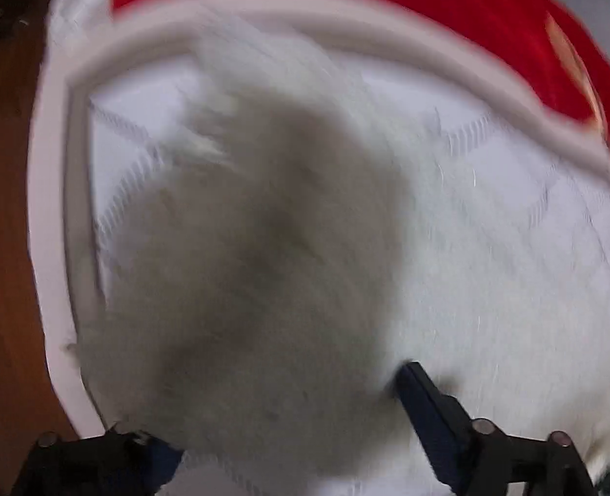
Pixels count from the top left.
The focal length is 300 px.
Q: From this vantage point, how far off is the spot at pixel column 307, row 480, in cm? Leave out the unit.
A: 8.9
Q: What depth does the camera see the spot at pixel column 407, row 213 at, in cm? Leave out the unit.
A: 10.1
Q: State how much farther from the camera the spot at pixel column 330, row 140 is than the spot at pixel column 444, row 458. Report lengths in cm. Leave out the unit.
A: 4.1
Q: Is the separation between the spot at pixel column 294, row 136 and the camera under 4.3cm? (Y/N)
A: N
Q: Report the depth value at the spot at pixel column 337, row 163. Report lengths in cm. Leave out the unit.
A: 9.7
